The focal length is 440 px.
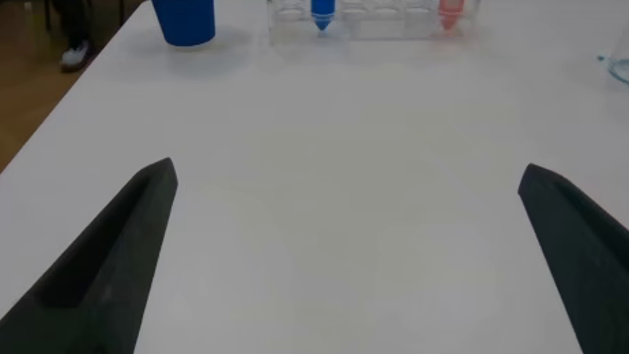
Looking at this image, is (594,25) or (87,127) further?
(594,25)

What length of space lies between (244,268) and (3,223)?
18.0cm

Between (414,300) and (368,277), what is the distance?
31 mm

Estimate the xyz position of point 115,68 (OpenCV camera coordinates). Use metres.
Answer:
(-0.215, -0.117, 0.475)

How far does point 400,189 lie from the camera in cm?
32.9

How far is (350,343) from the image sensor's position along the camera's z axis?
0.237m

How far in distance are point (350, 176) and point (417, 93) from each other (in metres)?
0.143

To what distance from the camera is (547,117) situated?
39.9 centimetres

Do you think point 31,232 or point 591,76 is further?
point 591,76

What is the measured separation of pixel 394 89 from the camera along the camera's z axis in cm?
44.0

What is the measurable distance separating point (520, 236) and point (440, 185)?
0.067 m

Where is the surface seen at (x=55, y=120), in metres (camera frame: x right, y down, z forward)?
(-0.238, -0.052, 0.401)

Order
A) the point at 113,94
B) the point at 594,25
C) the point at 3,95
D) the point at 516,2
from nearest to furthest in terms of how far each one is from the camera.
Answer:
1. the point at 113,94
2. the point at 594,25
3. the point at 516,2
4. the point at 3,95

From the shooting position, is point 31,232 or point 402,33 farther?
point 402,33

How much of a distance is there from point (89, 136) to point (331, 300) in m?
0.264

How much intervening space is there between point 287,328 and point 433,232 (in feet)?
0.390

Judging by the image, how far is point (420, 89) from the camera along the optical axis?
439 millimetres

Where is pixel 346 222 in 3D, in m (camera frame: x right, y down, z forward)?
(0.022, 0.032, 0.304)

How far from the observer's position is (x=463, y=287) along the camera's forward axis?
26.3cm

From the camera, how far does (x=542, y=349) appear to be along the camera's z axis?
233 mm

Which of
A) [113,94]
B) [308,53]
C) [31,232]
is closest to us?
[31,232]

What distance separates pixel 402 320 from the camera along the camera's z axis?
0.811ft

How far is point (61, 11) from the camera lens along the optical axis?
197.5 cm
